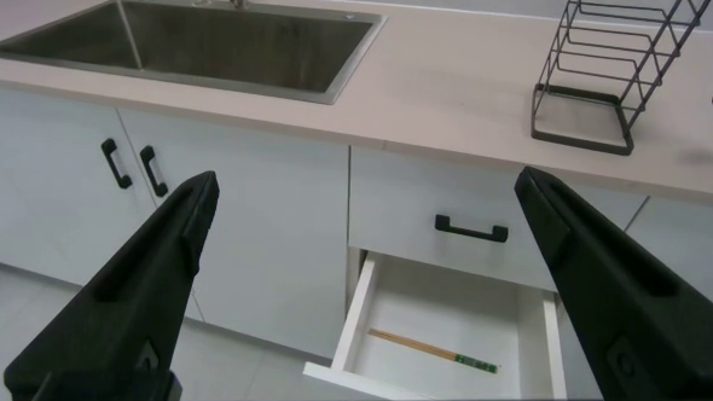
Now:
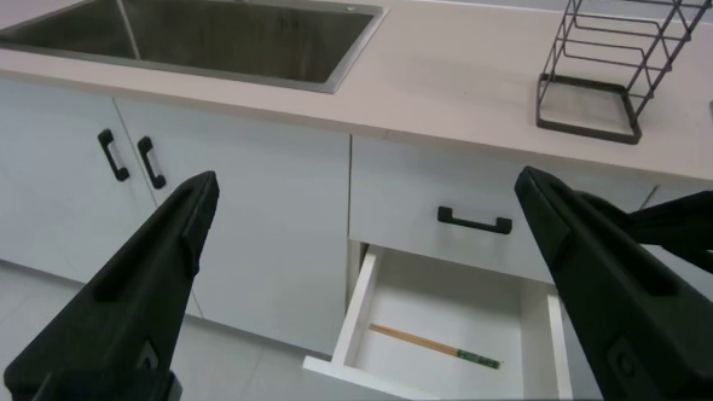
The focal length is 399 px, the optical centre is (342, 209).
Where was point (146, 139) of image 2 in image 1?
[149, 148]
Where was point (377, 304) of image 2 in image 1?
[376, 310]
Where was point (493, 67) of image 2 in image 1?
[490, 76]
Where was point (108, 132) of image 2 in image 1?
[111, 141]
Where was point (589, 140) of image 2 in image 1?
[582, 151]
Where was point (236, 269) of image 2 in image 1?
[237, 275]
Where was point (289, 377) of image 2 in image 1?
[290, 382]
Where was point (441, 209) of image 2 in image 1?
[439, 217]
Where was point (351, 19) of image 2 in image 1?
[350, 27]
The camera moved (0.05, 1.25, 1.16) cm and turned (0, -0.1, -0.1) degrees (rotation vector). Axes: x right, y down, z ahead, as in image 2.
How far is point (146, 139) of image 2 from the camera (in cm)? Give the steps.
In image 1: (149, 148)
Lens distortion: small
Corrected for the turn = (149, 148) rotated by (0, 0.1, 0.1) degrees = (150, 148)
Parallax in y = 148 - 139 = 9 px, too small to triangulate
Depth by eye ≈ 64.7 cm
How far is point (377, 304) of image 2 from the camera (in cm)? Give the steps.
In image 1: (376, 310)
Lens distortion: small
Corrected for the turn = (376, 310) rotated by (0, 0.1, 0.1) degrees = (377, 310)
Parallax in y = 310 - 304 = 6 px, too small to triangulate
Depth by eye ≈ 78.3 cm
